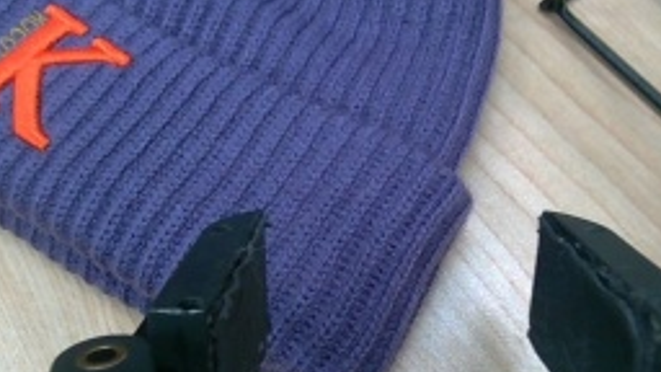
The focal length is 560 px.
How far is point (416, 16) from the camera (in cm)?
16.8
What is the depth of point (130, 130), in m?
0.147
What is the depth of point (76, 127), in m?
0.148
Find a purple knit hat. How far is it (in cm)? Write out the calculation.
Pixel: (89, 122)
Edges: (47, 251), (162, 26)
Span in pixels = √((162 − 47)² + (251 − 26)²) = 253 px
Real span ≈ 7.0 cm
Depth = focal length × real span / span in pixels = 560 × 7.0 / 253 = 15.5 cm
